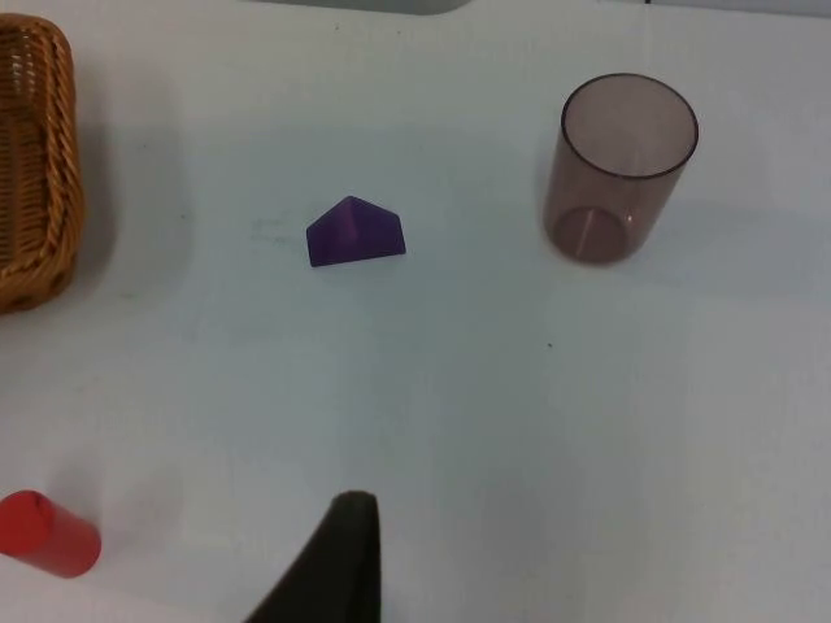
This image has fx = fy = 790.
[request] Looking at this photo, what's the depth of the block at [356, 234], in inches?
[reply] That's 18.1 inches.
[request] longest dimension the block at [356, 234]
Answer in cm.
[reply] I'd say 5.9 centimeters.
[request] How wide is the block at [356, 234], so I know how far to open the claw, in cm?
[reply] Just about 3.9 centimeters.
